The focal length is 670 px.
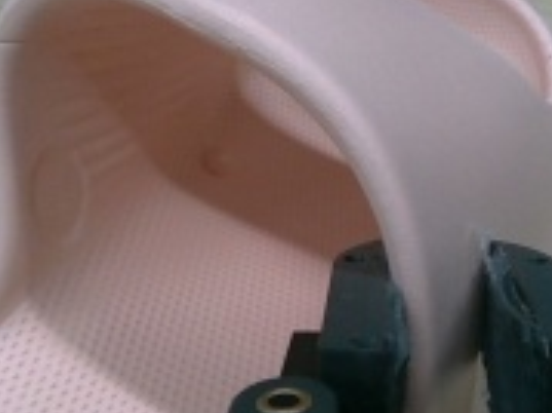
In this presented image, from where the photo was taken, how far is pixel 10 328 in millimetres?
167

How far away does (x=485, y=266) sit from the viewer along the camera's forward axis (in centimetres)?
9.3

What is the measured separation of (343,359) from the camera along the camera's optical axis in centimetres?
7.1

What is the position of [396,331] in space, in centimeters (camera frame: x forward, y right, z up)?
(7.6, 1.4, -1.5)

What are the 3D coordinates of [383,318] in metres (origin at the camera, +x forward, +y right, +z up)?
(0.077, 0.013, -0.013)

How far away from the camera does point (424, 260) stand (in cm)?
8.4

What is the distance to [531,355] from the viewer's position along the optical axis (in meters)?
0.07

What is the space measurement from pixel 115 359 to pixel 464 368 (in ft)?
0.31

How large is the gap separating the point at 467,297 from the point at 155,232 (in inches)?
4.07

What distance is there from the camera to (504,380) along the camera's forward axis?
0.08 meters

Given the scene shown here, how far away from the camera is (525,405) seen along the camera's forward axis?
72mm

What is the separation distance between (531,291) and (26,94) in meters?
0.10

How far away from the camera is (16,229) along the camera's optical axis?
0.521 feet

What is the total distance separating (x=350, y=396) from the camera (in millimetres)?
71

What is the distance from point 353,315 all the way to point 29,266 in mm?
111

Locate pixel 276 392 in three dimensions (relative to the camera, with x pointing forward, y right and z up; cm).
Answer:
(7.0, 0.0, -2.0)
